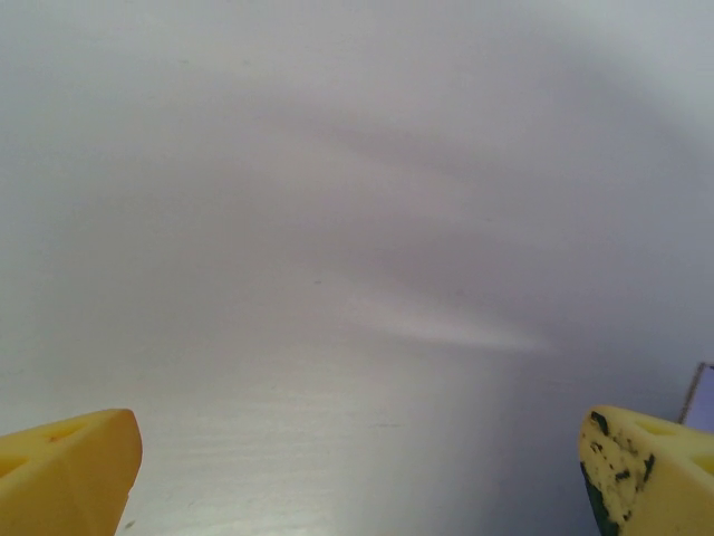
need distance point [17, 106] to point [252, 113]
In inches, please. 2.7 in.
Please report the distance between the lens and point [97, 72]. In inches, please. 5.3 in.
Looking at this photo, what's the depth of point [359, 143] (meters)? 0.169 m.
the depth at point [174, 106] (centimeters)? 14.2 cm.
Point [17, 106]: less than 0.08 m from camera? No.
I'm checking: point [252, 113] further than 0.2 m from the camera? No.
